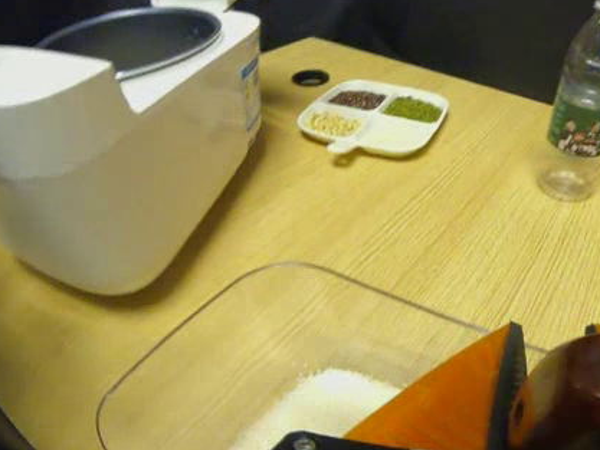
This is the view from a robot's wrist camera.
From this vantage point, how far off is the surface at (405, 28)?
It's 30.0 inches away.

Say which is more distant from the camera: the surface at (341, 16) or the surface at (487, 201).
It would be the surface at (341, 16).

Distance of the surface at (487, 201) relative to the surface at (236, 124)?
My estimate is 9.9 inches.

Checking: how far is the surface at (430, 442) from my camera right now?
Close to 3.7 inches.

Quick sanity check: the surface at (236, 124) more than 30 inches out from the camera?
no

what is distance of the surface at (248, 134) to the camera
18.2 inches, roughly.

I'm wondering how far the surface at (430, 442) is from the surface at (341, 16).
Straight line: 37.4 inches.

